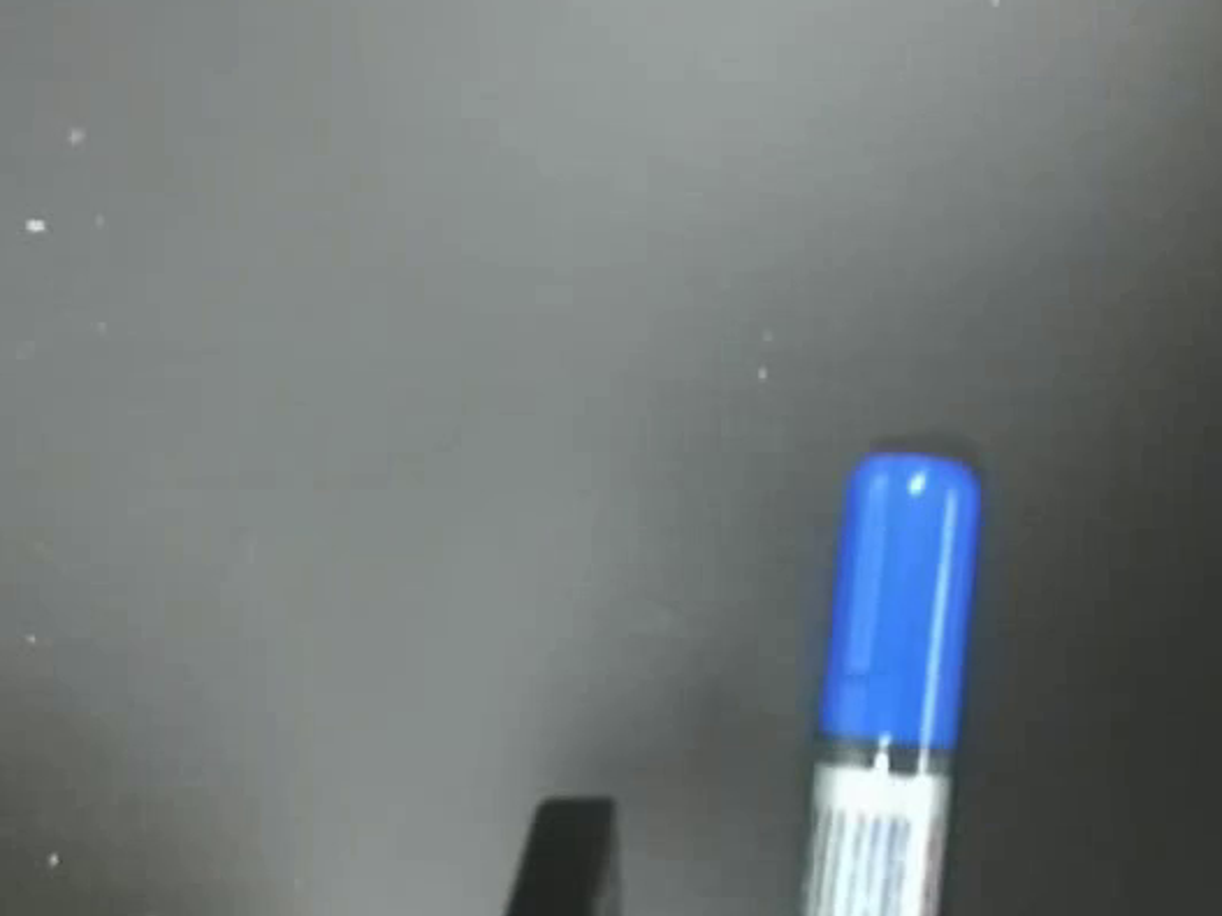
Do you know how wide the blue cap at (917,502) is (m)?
roughly 0.017m

